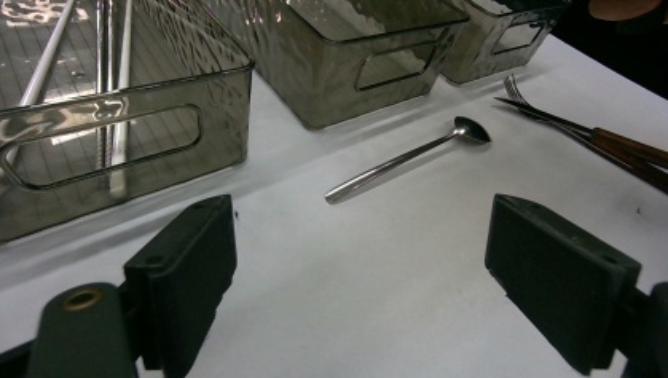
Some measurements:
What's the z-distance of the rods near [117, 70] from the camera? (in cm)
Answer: 26.8 cm
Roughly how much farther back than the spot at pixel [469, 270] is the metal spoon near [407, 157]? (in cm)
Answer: 4.6 cm
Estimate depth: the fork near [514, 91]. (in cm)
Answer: 37.6 cm
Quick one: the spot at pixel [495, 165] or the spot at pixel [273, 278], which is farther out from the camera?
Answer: the spot at pixel [495, 165]
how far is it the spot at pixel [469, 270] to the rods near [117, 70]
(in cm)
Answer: 29.8 cm
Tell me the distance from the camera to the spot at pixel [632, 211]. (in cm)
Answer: 29.5 cm
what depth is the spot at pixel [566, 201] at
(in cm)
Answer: 28.5 cm
